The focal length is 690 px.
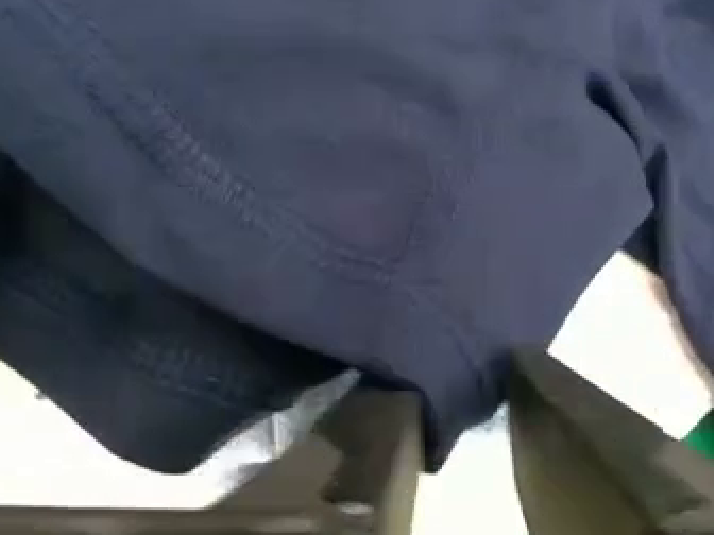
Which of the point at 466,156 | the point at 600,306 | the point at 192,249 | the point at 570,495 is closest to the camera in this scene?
the point at 570,495

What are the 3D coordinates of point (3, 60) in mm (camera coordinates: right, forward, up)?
(-45, 88, 26)

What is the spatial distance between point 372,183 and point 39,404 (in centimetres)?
7.7

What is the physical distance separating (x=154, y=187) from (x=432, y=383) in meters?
0.05

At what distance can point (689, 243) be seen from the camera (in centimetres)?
19.5

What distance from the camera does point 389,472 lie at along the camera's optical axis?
0.215 ft

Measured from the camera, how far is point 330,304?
0.10 m

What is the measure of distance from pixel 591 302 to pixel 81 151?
0.14 m

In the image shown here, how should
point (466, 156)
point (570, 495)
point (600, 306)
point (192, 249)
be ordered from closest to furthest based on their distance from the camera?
point (570, 495) < point (192, 249) < point (466, 156) < point (600, 306)

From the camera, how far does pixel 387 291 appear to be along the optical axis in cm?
10.6

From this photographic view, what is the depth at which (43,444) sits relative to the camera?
0.428 feet

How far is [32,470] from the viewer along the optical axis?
0.13 m

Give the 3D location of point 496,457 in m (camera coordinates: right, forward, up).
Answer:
(0.032, 0.159, -0.044)

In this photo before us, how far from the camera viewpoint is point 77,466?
0.429 ft

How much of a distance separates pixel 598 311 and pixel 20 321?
0.14 meters

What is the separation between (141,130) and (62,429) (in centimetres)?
6.8

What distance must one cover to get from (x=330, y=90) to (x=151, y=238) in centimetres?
4.3

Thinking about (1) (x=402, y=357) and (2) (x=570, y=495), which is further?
(1) (x=402, y=357)

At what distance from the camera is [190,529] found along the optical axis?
1.39 inches

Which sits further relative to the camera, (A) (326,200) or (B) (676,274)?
(B) (676,274)

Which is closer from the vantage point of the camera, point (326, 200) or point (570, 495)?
point (570, 495)

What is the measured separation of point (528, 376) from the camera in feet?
0.29

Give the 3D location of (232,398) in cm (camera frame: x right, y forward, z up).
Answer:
(-2.0, 11.3, -2.1)
